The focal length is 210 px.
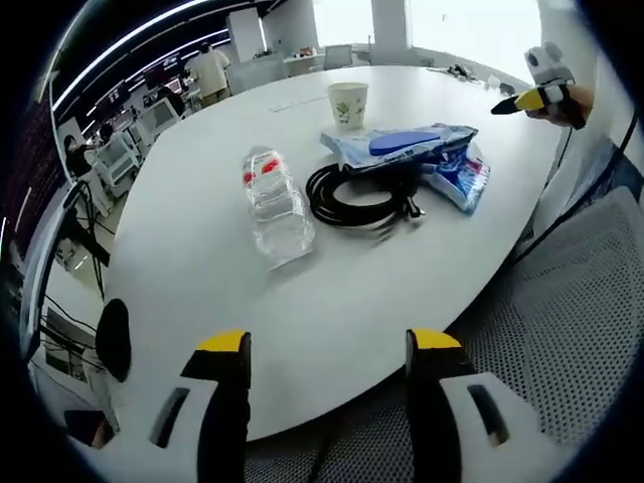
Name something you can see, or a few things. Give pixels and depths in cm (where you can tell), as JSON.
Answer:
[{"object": "coiled black cable", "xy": [359, 196]}, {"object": "small upright paper cup", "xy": [349, 104], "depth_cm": 30.3}, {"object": "white oval table", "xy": [201, 211], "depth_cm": 25.5}]

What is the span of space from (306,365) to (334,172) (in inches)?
8.23

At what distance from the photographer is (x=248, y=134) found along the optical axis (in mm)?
399

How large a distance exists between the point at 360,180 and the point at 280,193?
0.376 feet

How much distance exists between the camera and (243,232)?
0.221 metres

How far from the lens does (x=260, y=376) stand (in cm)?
13.1

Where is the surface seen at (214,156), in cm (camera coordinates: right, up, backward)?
(-22.8, 16.5, -35.8)

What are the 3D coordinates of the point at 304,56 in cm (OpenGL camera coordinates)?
(-38.8, 289.0, -242.6)

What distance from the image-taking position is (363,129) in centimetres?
34.7

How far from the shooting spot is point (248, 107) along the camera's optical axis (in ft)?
1.854

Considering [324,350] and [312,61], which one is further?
[312,61]

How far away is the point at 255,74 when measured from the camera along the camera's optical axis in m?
1.242

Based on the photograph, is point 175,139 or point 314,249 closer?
point 314,249

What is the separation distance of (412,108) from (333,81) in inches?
17.59

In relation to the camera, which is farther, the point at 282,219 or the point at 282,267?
the point at 282,267

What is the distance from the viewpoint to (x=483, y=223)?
19.4 centimetres

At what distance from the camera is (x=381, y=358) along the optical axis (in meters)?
0.133

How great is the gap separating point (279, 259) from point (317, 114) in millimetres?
381
